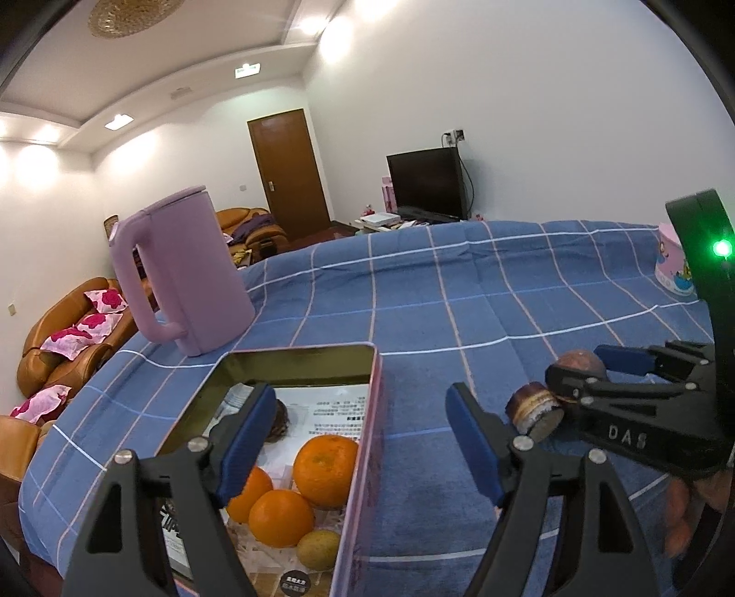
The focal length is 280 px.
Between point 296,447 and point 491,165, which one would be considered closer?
point 296,447

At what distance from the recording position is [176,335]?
0.306 metres

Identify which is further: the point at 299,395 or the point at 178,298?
the point at 178,298

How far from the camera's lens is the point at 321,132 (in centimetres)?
342.7

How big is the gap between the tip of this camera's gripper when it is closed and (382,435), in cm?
7.2

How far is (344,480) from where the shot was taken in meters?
0.134

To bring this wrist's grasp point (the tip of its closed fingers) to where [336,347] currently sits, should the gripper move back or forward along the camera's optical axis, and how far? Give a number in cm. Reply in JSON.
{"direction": "forward", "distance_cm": 8.9}

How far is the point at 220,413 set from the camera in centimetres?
22.3

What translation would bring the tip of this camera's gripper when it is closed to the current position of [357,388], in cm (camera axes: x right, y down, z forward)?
(-0.1, 2.8, 10.2)

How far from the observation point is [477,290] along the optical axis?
33.4 cm

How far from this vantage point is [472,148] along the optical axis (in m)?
1.332

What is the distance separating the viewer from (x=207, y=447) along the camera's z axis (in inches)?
2.72

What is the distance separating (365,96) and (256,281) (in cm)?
254.7

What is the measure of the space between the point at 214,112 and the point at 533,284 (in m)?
4.603

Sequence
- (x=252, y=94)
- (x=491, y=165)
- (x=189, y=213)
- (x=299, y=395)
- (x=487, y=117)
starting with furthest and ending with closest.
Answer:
1. (x=252, y=94)
2. (x=491, y=165)
3. (x=487, y=117)
4. (x=189, y=213)
5. (x=299, y=395)

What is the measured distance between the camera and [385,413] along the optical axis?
0.647ft

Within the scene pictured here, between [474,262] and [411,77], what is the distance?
1.919m

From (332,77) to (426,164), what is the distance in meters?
2.095

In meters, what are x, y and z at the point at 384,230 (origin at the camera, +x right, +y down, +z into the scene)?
(0.179, -0.609, 1.979)

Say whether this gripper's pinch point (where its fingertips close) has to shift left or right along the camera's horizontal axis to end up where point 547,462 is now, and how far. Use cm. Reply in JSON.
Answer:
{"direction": "right", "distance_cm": 5.5}

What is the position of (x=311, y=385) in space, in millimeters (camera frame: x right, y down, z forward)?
(-44, 66, 252)

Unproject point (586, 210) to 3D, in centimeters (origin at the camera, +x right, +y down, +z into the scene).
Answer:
(97.0, -44.3, 84.4)

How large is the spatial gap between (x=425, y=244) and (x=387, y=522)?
343 mm

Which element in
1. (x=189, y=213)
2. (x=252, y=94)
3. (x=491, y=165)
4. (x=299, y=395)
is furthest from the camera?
(x=252, y=94)

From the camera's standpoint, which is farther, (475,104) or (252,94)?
(252,94)

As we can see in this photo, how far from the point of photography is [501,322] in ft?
0.891

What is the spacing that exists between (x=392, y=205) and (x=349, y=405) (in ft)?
7.542
